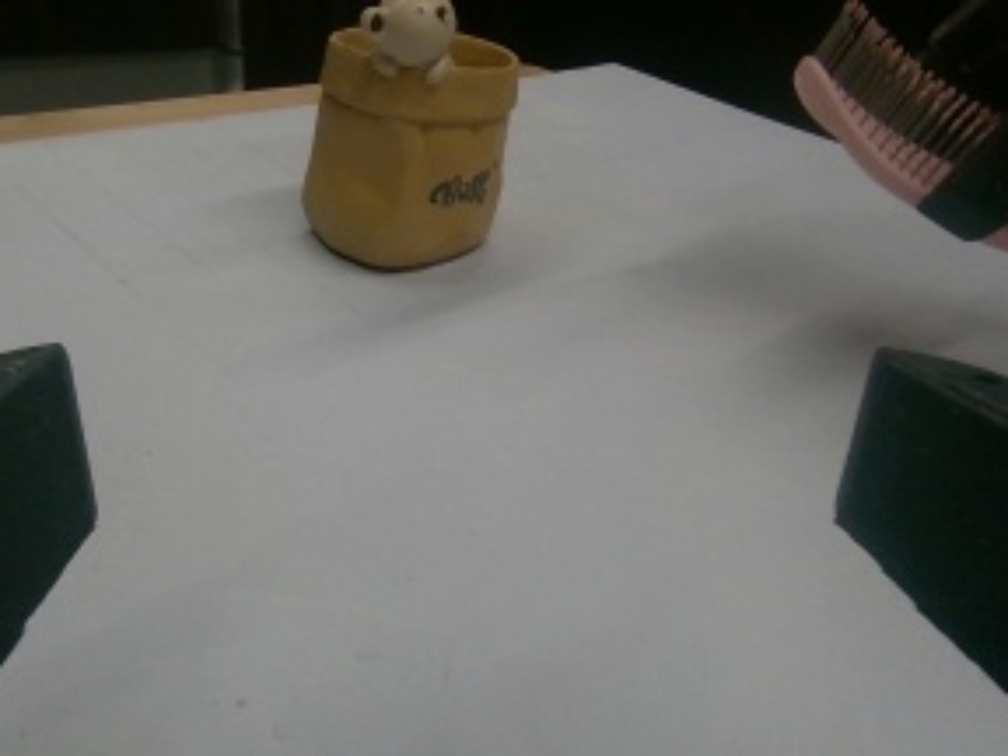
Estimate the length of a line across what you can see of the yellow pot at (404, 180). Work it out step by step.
Physical size ≈ 7.2 cm
Edge pixels: (389, 269), (420, 75)
Size in pixels = √((420 - 389)² + (269 - 75)²) = 196 px
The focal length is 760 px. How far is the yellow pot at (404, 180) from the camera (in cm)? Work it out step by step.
Distance from the camera = focal length · physical size / size in pixels = 760 · 7.2 / 196 = 27.9 cm
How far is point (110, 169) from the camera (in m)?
0.357
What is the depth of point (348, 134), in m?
0.286
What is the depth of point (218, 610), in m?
0.170
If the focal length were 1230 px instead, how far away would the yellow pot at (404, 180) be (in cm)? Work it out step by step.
Distance from the camera = focal length · physical size / size in pixels = 1230 · 7.2 / 196 = 45.2 cm
